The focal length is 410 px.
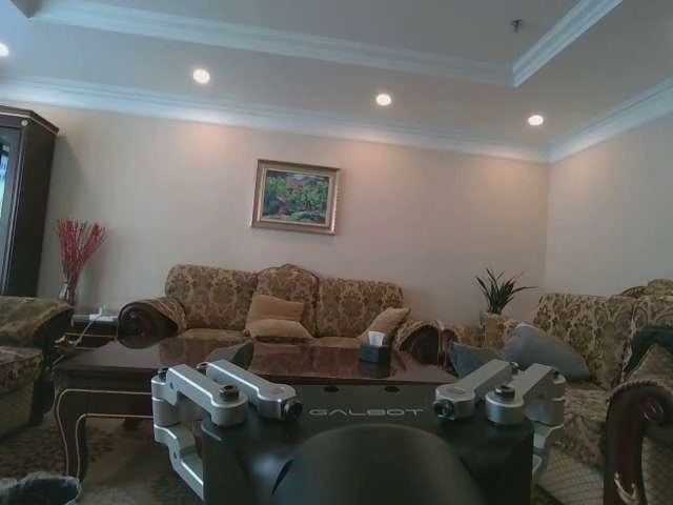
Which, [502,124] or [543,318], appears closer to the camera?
[543,318]

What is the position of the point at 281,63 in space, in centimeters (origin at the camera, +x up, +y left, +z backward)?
(144.2, 38.4, -308.5)

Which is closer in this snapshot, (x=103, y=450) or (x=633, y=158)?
(x=103, y=450)

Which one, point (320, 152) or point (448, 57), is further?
point (320, 152)

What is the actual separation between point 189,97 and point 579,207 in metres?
3.749

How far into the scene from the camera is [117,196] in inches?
144.78

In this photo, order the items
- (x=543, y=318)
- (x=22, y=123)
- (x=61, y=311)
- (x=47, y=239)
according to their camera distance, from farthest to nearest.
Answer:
(x=47, y=239)
(x=22, y=123)
(x=543, y=318)
(x=61, y=311)

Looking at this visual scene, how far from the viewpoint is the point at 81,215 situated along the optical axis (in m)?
3.622

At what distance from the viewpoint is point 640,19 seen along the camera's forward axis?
2346mm

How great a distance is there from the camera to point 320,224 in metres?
3.902

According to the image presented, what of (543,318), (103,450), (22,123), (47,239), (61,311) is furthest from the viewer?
(47,239)

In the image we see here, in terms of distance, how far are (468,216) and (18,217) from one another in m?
3.940

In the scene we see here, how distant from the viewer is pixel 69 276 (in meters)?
3.412

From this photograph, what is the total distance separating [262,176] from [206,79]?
3.072ft

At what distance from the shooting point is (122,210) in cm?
367.5

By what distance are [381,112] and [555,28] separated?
1.552 metres

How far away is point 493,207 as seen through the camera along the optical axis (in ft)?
13.635

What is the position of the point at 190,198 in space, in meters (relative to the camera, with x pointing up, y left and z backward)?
(0.521, 1.296, -3.764)

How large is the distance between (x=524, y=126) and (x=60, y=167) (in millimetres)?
4285

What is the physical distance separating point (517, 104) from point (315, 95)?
172.0 cm

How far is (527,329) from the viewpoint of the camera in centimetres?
235.6

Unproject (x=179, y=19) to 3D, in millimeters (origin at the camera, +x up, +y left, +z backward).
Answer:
(1633, 1060, -2824)

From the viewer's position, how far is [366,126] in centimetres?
402.3
